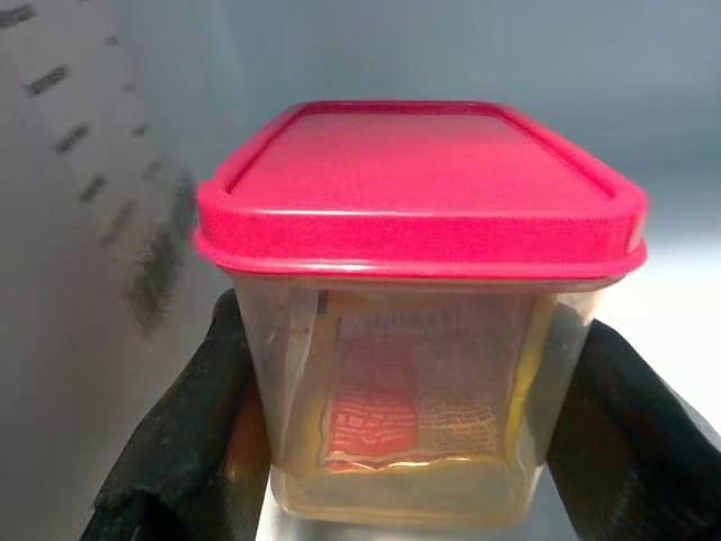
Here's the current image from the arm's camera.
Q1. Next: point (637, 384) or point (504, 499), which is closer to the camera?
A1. Point (637, 384)

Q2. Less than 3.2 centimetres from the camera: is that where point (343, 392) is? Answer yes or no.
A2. No

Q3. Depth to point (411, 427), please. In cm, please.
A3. 8.2 centimetres

